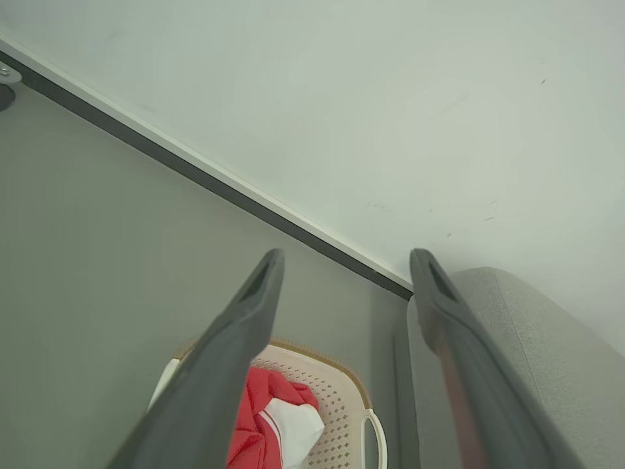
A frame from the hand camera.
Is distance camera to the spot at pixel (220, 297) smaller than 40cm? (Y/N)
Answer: N
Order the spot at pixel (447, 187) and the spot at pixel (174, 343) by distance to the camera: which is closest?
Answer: The spot at pixel (174, 343) is closer to the camera.
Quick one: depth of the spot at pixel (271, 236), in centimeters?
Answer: 75.5cm or so.
